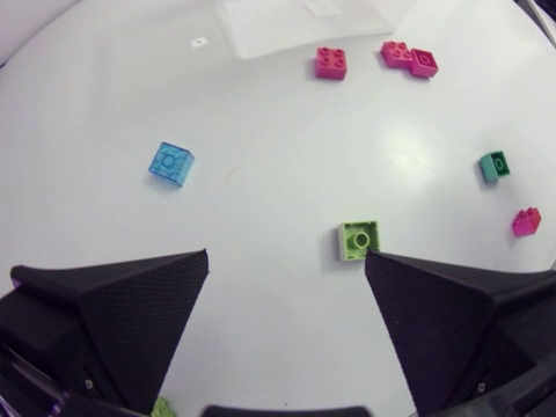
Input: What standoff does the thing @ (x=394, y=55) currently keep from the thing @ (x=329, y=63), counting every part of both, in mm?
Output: 59 millimeters.
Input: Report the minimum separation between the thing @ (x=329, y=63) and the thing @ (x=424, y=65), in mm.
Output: 91 millimeters.
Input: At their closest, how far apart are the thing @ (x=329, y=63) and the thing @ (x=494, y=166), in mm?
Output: 191 millimeters.
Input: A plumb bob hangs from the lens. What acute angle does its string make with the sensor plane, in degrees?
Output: 79°.
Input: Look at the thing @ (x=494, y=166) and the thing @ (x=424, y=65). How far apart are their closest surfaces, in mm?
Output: 120 millimeters.
